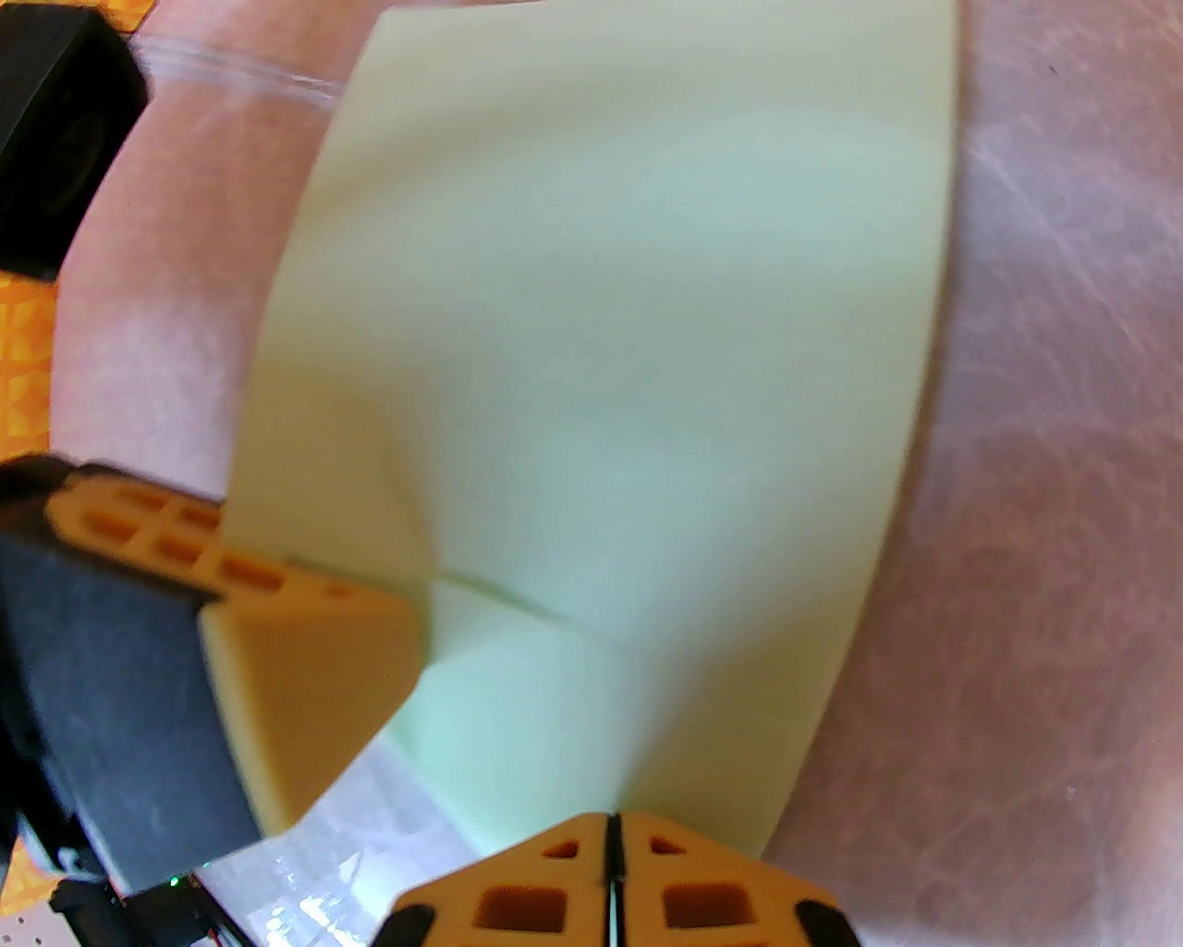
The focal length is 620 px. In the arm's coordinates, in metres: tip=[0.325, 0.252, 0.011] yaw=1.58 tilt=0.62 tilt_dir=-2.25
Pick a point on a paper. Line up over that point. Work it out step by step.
Paper: at (589, 366)
Where the gripper would land: (635, 795)
Error right in the picture ≈ -0.003 m
Error up in the picture ≈ 0.068 m
Picture right, in the arm's axes = (cos(yaw), sin(yaw)) = (cos(1.58), sin(1.58)) = (-0.009, 1.000)
Picture up, in the arm's axes = (-sin(yaw), cos(yaw)) = (-1.000, -0.009)
Move = error right · picture right + error up · picture up = -0.003 · (-0.009, 1.000) + 0.068 · (-1.000, -0.009) = (-0.068, -0.004) m
New position = tip + move = (0.325, 0.252) + (-0.068, -0.004) = (0.257, 0.248) m
Distance to move = √((-0.068)² + (-0.004)²) = 0.068 m
Lined up before the move (within 0.02 m)? 0.068 ≥ 0.02, so no
